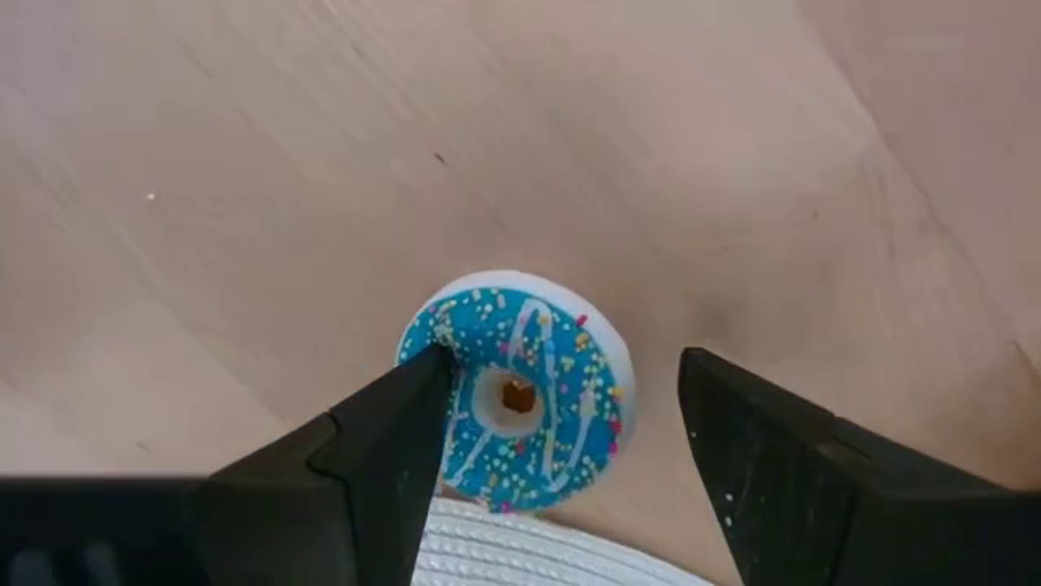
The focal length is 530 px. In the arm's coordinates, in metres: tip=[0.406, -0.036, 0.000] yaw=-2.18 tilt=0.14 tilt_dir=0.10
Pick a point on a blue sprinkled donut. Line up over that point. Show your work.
Blue sprinkled donut: pixel (516, 393)
Going straight down, the gripper lands at: (568, 382)
Gap right in the picture ≈ -0.010 m
Gap up in the picture ≈ -0.001 m
Picture right, in the arm's axes = (cos(yaw), sin(yaw)) = (cos(-2.18), sin(-2.18)) = (-0.572, -0.820)
Picture up, in the arm's axes = (-sin(yaw), cos(yaw)) = (0.820, -0.572)
Move = gap right * picture right + gap up * picture up = -0.010 * (-0.572, -0.820) + (-0.001) * (0.820, -0.572) = (0.005, 0.009) m
Goal = tip + move = (0.406, -0.036) + (0.005, 0.009) = (0.411, -0.027) m
Distance to move = sqrt(0.005^2 + 0.009^2) = 0.010 m
Lined up before moving (within 0.02 m)? 0.010 < 0.02, so yes
